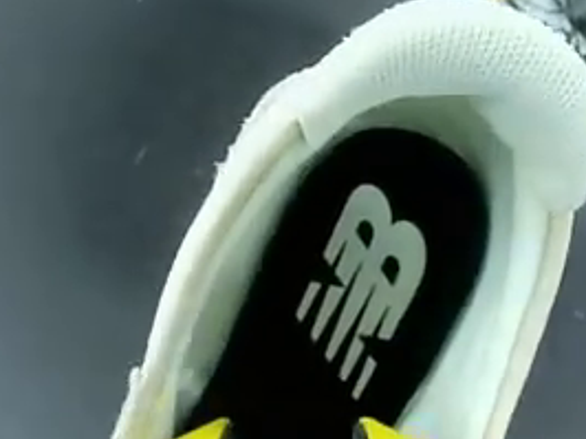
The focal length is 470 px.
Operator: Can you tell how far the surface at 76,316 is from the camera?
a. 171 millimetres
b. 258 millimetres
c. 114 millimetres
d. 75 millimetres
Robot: a
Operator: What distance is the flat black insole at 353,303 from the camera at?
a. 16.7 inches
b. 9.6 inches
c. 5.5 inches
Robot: c
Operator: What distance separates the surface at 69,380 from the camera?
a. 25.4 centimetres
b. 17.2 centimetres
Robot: b
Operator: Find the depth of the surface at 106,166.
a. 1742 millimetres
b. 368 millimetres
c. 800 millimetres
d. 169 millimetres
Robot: d
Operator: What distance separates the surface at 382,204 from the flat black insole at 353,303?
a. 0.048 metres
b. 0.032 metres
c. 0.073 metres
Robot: b
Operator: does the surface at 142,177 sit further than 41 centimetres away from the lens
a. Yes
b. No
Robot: b
